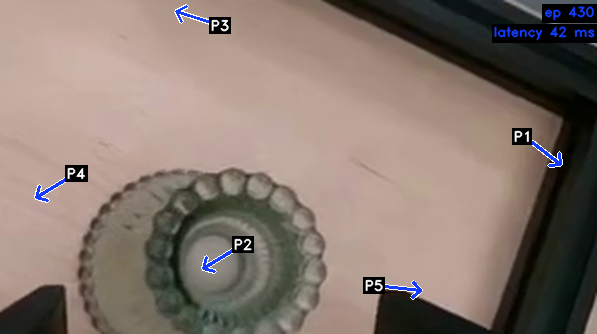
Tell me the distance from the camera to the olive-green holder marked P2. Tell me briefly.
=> I'd estimate 13.3 cm.
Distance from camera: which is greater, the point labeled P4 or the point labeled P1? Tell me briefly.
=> The point labeled P1 lies farther out.
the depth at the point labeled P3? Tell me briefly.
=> The camera is 23.3 cm from the point labeled P3.
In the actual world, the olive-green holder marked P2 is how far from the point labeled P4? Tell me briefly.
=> 10.1 cm or so.
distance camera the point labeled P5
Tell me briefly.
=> Roughly 24.3 cm.
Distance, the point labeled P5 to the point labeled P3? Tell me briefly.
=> Close to 13.5 cm.
